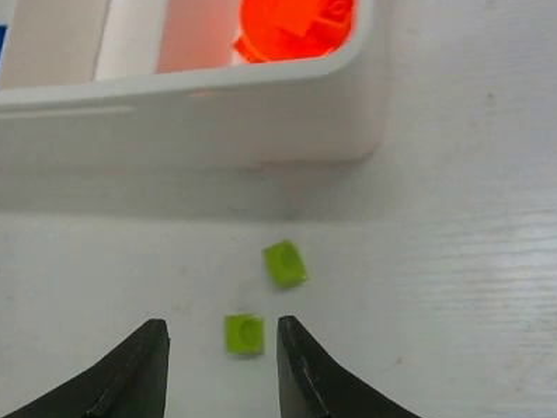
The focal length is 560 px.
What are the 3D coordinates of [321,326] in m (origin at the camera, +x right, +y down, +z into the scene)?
(0.019, 0.051, 0.239)

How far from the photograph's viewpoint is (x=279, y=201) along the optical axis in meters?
0.263

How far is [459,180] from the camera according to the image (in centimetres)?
23.8

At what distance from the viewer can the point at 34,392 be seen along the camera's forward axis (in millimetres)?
278

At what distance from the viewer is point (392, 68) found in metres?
0.264

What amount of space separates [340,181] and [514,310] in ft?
0.296

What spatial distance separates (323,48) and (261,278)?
103 mm

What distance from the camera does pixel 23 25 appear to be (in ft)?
0.873

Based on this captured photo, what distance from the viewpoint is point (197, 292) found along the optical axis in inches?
10.37

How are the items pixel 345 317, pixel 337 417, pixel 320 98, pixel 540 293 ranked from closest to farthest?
pixel 337 417, pixel 320 98, pixel 540 293, pixel 345 317

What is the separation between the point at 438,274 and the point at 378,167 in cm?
5.4

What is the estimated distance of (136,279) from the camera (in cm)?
27.7

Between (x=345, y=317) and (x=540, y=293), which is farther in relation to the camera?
(x=345, y=317)

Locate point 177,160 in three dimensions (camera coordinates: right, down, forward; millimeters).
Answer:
(-49, -23, 270)

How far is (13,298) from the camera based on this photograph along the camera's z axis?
0.988 feet

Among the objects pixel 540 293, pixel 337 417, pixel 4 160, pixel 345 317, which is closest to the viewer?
pixel 337 417

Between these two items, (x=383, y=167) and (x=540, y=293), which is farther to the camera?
(x=383, y=167)

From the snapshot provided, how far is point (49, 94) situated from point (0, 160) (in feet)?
0.403

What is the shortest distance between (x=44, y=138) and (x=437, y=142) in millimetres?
176

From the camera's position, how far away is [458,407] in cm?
21.2

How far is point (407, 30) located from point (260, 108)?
0.107 metres

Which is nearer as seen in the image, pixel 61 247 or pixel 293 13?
pixel 293 13

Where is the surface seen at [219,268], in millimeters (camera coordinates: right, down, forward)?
(-28, 29, 263)
